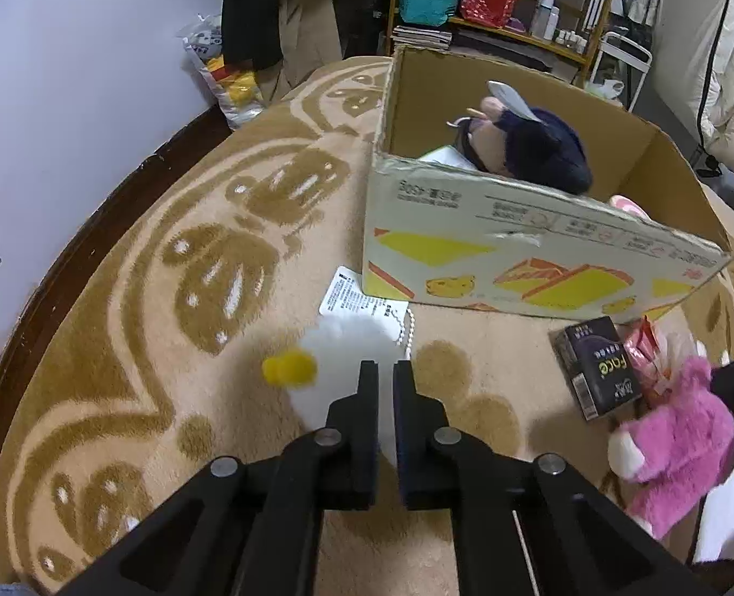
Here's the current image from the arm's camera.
Q1. Estimate how far from the lens pixel (595, 105) is. (Unit: metres)
A1. The depth is 0.188 meters.

Q2. i need the depth for pixel (116, 127)
(Unit: metres)
A2. 0.686 meters from the camera.

Q3. pixel (609, 417) vs pixel (447, 203), which is further away
A3. Pixel (609, 417), it's more distant.

Q4. distance from camera to pixel (324, 447) (metres)?
A4. Roughly 0.079 meters from the viewpoint.

Q5. How far is pixel (112, 313) from pixel (324, 447) (metres)?
A5. ~0.224 meters

Q6. Looking at this photo, is pixel (112, 313) farther from the camera than pixel (166, 447)? Write 1 for yes and 0 for no.
A6. 1

